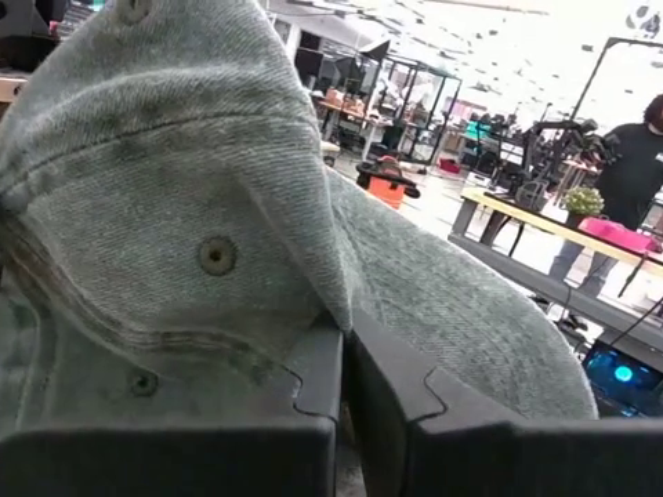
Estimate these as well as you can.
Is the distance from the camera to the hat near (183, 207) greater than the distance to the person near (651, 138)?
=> No.
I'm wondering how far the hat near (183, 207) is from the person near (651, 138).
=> About 332.0 cm.
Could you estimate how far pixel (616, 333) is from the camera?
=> About 238.9 cm.
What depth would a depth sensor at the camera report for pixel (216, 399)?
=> About 11.6 cm.
